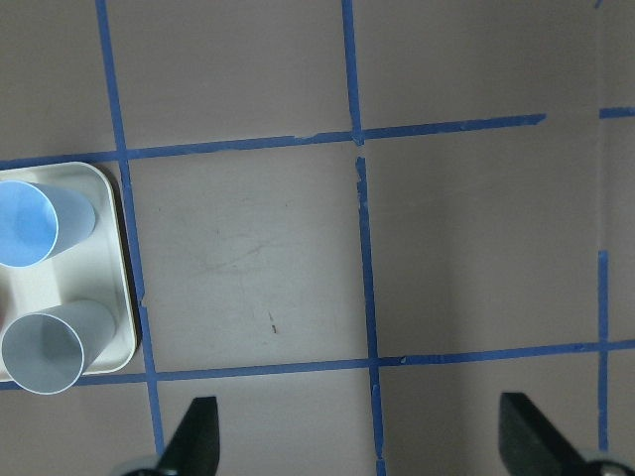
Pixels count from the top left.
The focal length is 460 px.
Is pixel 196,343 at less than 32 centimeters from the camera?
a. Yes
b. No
b. No
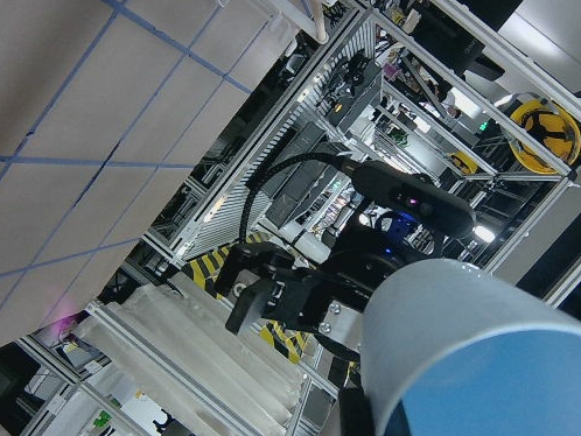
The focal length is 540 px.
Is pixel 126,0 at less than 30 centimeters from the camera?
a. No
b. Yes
a. No
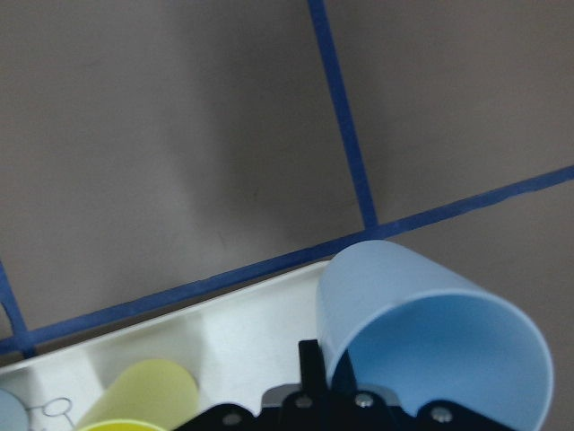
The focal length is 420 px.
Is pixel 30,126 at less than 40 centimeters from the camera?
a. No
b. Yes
b. Yes
